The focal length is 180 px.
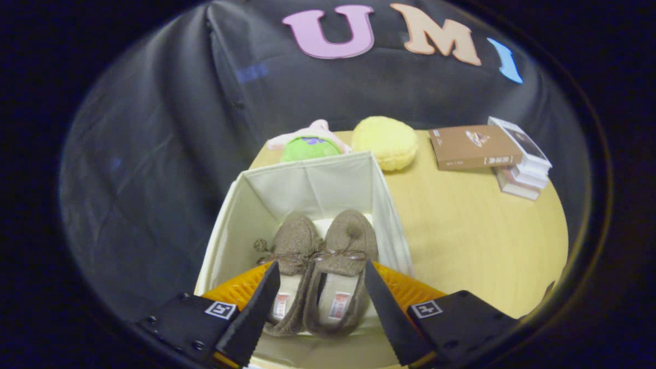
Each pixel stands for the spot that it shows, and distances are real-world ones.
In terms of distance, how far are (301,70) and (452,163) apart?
0.616 m

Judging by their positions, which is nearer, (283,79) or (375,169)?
(375,169)

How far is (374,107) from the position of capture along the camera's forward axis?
638mm

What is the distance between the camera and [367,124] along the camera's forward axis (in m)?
0.427

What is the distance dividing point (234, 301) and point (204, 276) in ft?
0.338

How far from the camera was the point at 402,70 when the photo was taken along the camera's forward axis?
49.2 cm

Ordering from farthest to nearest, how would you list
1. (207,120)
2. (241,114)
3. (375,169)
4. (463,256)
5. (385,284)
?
(241,114)
(207,120)
(463,256)
(375,169)
(385,284)

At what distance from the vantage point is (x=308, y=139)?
15.71 inches

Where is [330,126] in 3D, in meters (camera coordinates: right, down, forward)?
(0.011, -0.280, 0.718)

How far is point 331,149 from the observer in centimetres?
40.3

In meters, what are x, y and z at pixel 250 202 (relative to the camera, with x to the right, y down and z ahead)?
(-0.119, 0.030, 0.257)

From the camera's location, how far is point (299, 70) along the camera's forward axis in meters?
0.548

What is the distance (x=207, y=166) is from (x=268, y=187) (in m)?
0.529

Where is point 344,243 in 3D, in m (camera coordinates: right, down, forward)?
(0.023, 0.097, 0.247)

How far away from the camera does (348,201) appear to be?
0.944 feet

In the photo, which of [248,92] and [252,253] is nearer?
[252,253]

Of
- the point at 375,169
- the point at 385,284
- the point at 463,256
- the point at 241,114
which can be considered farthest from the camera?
the point at 241,114

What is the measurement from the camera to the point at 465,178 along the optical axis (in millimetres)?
369

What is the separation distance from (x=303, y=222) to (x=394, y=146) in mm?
260

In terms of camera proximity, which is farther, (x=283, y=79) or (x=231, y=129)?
(x=231, y=129)

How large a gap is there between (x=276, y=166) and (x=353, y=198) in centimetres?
13.0

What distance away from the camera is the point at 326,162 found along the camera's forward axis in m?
0.234

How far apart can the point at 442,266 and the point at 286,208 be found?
1.023 ft
